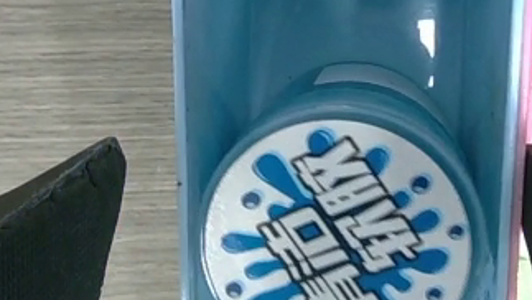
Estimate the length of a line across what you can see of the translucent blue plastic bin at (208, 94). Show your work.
Actual span: about 7.1 cm
Opposite edges: (180, 171), (516, 171)
Apparent span = 516 - 180 = 336 px
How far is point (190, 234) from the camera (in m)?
0.14
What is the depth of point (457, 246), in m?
0.14
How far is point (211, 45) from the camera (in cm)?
15.6
